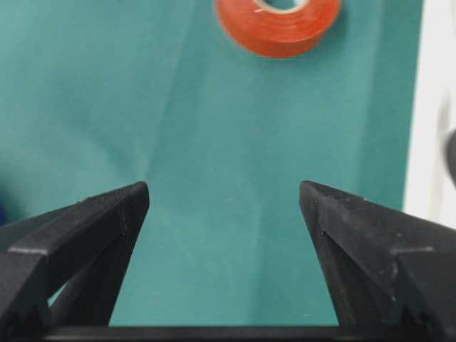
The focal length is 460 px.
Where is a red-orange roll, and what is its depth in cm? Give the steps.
Location: (273, 32)
Endpoints: (224, 28), (327, 28)
Apparent size = 327 − 224 = 103 px
Real size ≈ 6.1 cm
Distance = focal length × real size ÷ apparent size = 460 × 6.1 ÷ 103 = 27.2 cm
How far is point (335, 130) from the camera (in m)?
0.277
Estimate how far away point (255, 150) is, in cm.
26.8
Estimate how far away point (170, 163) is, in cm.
26.0
